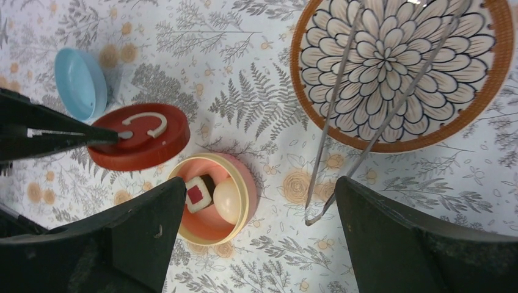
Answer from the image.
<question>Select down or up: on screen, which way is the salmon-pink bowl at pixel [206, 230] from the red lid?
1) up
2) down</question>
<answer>2)</answer>
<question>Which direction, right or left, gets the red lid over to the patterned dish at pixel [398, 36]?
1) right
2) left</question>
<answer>1)</answer>
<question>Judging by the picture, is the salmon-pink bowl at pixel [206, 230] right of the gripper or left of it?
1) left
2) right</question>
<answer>1)</answer>
